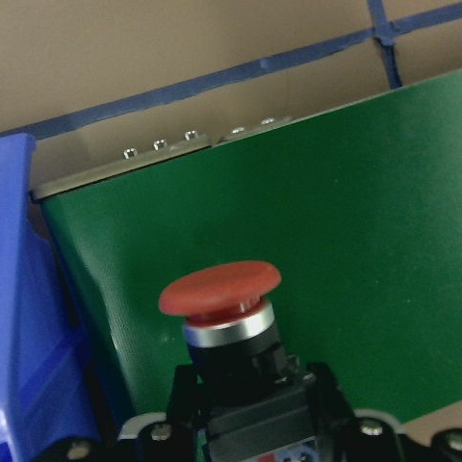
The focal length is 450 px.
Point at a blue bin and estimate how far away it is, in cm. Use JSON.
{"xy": [38, 416], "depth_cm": 15.9}
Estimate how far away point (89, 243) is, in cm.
19.1
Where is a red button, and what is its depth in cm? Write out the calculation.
Location: (231, 286)
Edges: (160, 299), (280, 280)
Size in the image = √((280 − 160)² + (299 − 280)²) = 121 px
Physical size ≈ 4.0 cm
Distance from the camera = focal length × physical size / size in the image = 450 × 4.0 / 121 = 14.9 cm
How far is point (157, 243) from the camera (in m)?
0.193
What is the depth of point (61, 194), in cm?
18.9
